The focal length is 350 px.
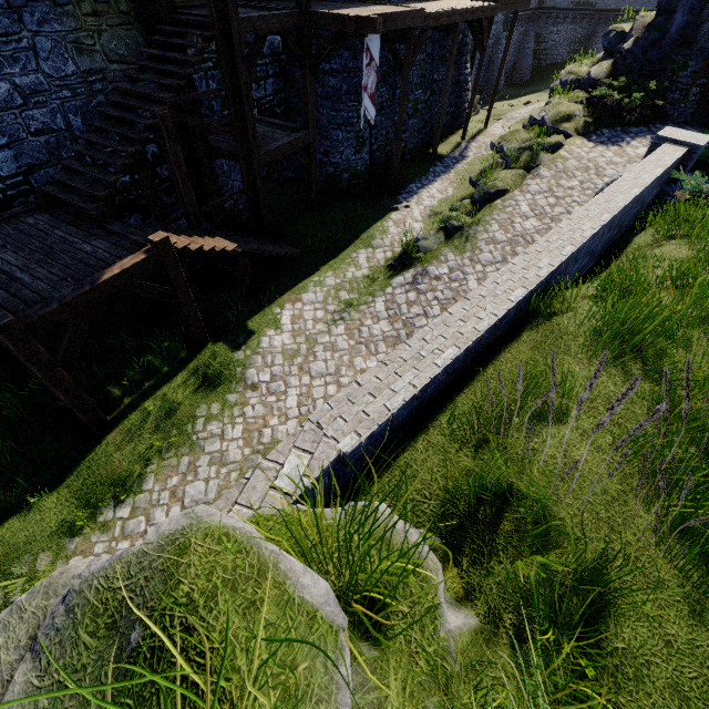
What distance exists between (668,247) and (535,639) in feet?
23.0

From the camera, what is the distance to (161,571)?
164cm

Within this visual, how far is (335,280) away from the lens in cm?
1161

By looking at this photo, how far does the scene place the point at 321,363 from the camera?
9.34 meters

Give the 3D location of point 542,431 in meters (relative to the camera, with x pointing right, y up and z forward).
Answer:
(1.69, -0.69, 3.19)

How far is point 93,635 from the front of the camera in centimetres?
160

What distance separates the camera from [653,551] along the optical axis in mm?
2480

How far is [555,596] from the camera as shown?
2.08 m

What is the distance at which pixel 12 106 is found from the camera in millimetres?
8438

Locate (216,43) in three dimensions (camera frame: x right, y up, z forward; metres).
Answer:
(-3.40, 7.66, 8.74)

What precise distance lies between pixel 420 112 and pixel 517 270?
1830 cm

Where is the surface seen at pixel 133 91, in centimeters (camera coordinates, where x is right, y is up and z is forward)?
(-527, 627, 845)

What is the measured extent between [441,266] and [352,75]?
28.8ft

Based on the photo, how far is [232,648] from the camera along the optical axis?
1.39 m

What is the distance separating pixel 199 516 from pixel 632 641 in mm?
2626

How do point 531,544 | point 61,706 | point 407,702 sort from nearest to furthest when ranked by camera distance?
point 61,706 < point 407,702 < point 531,544

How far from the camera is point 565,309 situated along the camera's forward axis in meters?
4.67

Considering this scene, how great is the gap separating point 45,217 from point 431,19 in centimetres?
1407

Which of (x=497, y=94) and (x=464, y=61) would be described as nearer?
(x=464, y=61)

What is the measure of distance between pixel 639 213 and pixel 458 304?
22.6 feet

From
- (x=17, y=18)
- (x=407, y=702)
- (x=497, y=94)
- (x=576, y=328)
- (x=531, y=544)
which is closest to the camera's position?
(x=407, y=702)

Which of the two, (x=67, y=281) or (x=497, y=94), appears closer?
(x=67, y=281)

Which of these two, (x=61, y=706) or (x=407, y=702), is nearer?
(x=61, y=706)
